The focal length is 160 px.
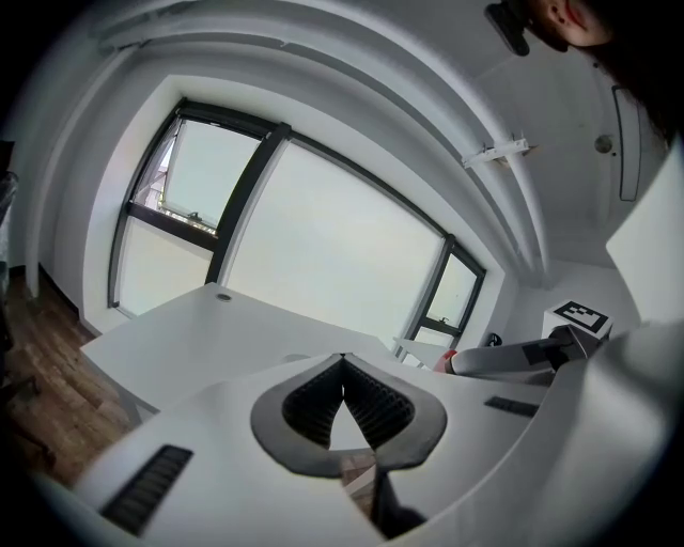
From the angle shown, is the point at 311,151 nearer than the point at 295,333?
No

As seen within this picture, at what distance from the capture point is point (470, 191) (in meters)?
0.940

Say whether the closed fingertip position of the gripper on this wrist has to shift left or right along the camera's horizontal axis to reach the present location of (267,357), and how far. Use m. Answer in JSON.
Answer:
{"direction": "left", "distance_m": 0.188}

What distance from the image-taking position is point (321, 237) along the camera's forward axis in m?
1.012

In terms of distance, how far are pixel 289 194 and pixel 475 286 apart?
212.7 cm

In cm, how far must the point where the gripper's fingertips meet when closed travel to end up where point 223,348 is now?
34.9

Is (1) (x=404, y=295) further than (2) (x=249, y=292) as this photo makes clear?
Yes

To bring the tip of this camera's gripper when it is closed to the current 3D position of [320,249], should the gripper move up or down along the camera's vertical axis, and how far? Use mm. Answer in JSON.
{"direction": "up", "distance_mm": 211}

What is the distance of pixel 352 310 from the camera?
116.2cm

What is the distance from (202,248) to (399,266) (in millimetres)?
1354

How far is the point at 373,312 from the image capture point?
4.012ft

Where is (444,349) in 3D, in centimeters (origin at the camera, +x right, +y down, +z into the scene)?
(82.6, 61.8, 111.0)

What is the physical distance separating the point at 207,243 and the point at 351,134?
984mm

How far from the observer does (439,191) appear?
0.873 metres

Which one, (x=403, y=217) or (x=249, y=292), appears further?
(x=403, y=217)

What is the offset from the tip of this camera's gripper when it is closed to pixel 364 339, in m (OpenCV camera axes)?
(0.099, 0.254, 0.610)

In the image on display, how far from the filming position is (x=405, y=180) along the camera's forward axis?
0.904 m

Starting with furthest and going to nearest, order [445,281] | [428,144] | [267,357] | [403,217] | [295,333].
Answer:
1. [445,281]
2. [403,217]
3. [428,144]
4. [295,333]
5. [267,357]

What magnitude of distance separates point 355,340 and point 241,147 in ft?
4.363

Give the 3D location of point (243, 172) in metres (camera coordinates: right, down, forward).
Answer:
(-0.565, -0.581, 0.747)

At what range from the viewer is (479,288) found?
1.573 meters

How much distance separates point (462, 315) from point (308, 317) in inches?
72.86

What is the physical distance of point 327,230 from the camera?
3.337 feet

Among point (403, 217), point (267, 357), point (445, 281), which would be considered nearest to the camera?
point (267, 357)

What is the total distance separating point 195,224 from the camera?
833 mm

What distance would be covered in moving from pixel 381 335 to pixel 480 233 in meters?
1.209

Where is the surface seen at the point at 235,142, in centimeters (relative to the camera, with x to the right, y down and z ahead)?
(-70.0, -86.6, 76.8)
